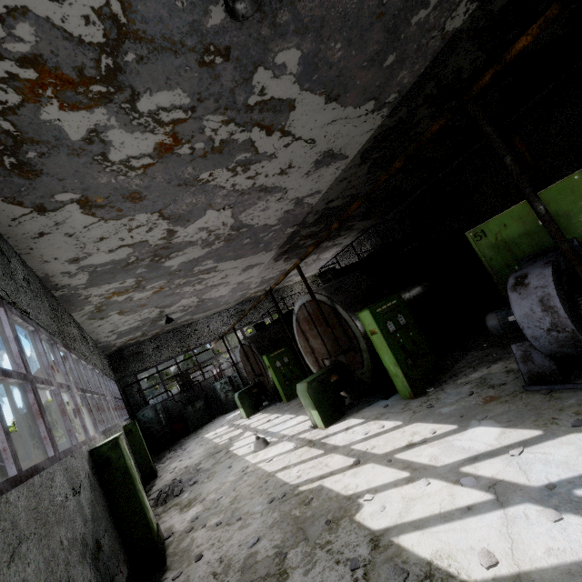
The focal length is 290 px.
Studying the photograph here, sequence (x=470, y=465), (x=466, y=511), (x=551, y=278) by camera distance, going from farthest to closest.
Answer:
(x=551, y=278), (x=470, y=465), (x=466, y=511)

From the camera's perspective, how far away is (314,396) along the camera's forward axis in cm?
822

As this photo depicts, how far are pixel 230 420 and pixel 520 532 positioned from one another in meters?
15.4

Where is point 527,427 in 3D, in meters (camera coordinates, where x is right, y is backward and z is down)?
(3.43, -4.21, 1.98)

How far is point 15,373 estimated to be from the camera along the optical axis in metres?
3.77

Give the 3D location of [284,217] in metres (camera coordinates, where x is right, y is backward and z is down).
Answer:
(-0.27, -11.40, -2.87)

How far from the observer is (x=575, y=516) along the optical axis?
2.75 meters

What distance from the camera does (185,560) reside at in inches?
204

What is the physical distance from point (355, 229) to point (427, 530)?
1699 centimetres

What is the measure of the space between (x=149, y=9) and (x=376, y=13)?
371 centimetres

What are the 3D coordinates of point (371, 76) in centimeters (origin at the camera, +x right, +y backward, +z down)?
(175, -633, -466)

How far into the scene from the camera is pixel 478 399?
5617 millimetres

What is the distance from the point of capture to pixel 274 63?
491 centimetres

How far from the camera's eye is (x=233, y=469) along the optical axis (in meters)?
8.48

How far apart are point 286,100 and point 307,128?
1.24m

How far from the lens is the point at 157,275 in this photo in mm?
10820

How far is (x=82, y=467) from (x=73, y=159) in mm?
5065

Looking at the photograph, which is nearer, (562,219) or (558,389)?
(558,389)

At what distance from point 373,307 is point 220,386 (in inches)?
599

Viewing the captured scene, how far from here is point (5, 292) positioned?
4.45 m

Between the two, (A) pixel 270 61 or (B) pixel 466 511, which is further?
(A) pixel 270 61

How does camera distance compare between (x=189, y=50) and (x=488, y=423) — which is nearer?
(x=189, y=50)

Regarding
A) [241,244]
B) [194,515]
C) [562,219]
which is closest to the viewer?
[562,219]
